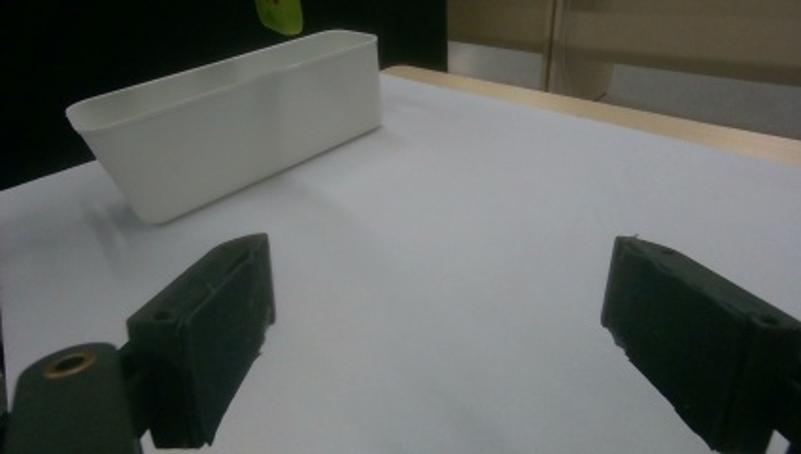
Quick question, how long is the long white bin (inches)?
=> Approx. 10 inches
Guess how far the long white bin is from the lens. In inches, please.
=> Approx. 13 inches
